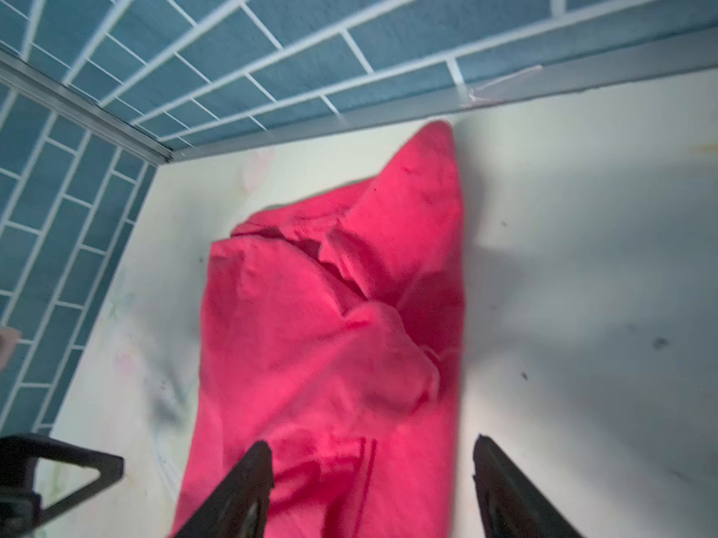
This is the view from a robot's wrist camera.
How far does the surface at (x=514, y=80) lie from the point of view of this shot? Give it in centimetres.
Approximately 18.8 cm
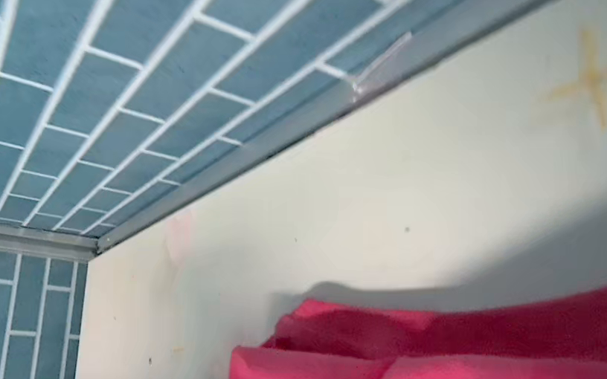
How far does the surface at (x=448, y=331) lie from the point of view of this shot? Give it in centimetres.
Approximately 19.8 cm
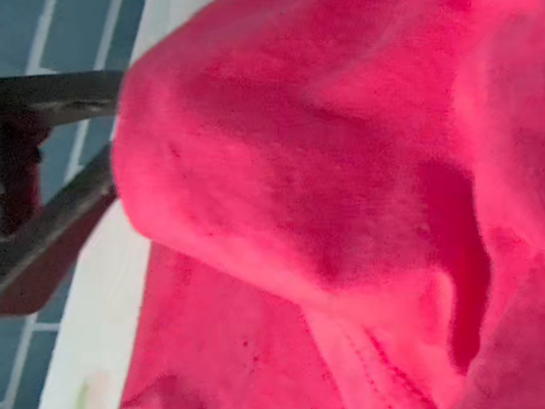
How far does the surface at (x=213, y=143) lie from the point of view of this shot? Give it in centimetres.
Approximately 13.5 cm
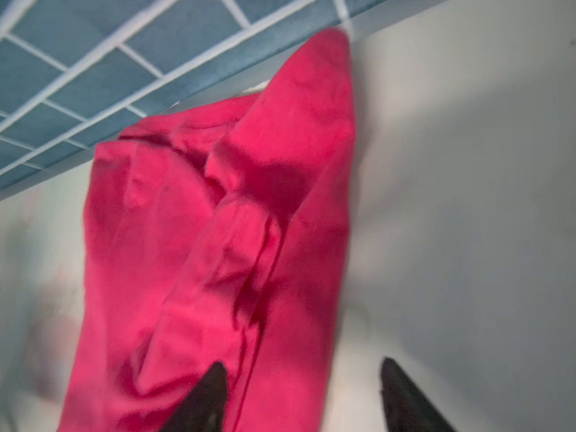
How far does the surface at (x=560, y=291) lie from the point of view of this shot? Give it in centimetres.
Approximately 8.4 cm
